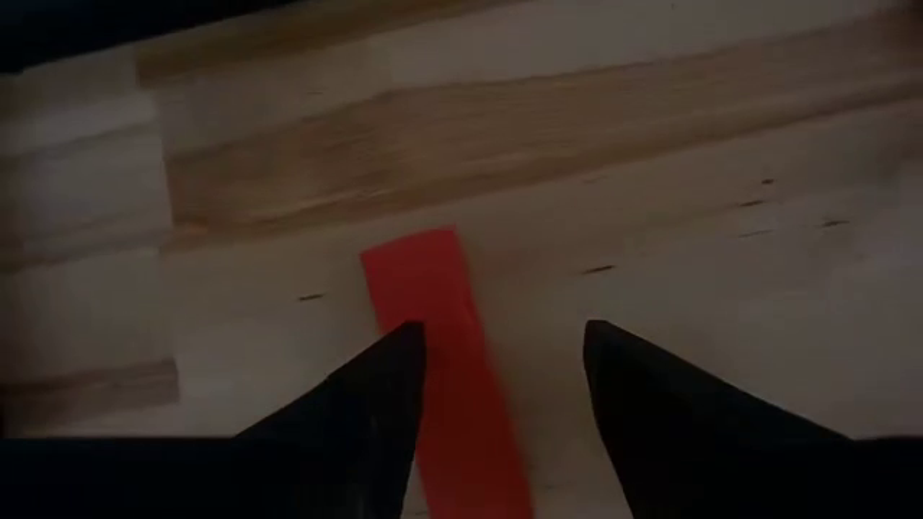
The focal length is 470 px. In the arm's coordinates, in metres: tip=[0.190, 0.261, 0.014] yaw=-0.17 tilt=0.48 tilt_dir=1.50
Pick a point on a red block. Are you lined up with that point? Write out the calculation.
Red block: at (469, 460)
Spot straight below the gripper: (505, 342)
Offset right in the image ≈ -0.010 m
Offset up in the image ≈ -0.032 m
Image right, in the arm's axes = (cos(yaw), sin(yaw)) = (cos(-0.17), sin(-0.17)) = (0.986, -0.169)
Image up, in the arm's axes = (-sin(yaw), cos(yaw)) = (0.169, 0.986)
Move = offset right × image right + offset up × image up = -0.010 × (0.986, -0.169) + (-0.032) × (0.169, 0.986) = (-0.015, -0.030) m
Target = tip + move = (0.190, 0.261) + (-0.015, -0.030) = (0.175, 0.231) m
Distance to move = √((-0.015)² + (-0.030)²) = 0.034 m
Lined up (within 0.02 m)? 0.034 ≥ 0.02, so no
